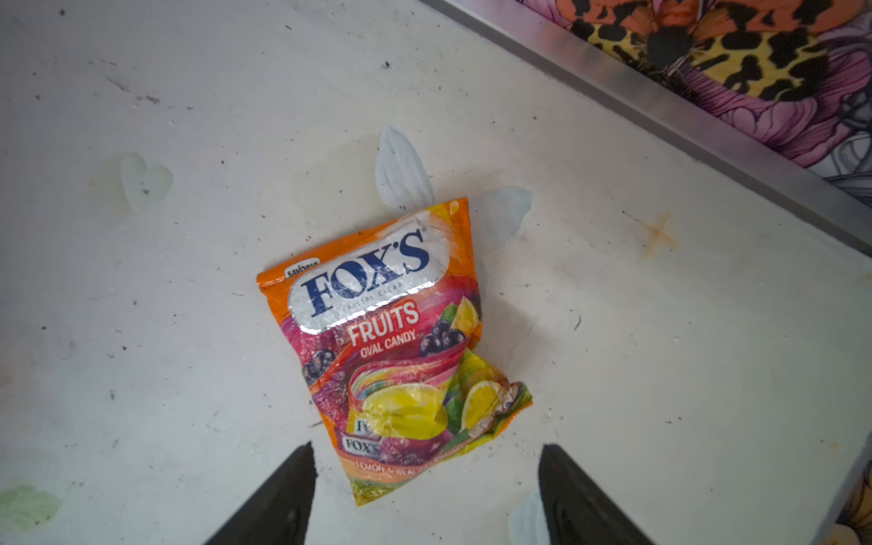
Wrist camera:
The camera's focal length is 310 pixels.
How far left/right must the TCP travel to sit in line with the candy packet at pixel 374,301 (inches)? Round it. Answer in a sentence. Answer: Measured left/right from the fingertips, the candy packet at pixel 374,301 sits 1 inch to the left.
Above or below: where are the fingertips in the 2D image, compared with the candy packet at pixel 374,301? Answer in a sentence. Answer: The fingertips appear below the candy packet at pixel 374,301 in the 2D image.
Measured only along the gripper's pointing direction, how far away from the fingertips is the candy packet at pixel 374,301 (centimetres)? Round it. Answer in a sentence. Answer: Projected onto the approach axis, the distance from the fingertips to the candy packet at pixel 374,301 comes to 8 centimetres.
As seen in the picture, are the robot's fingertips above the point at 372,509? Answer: Yes.
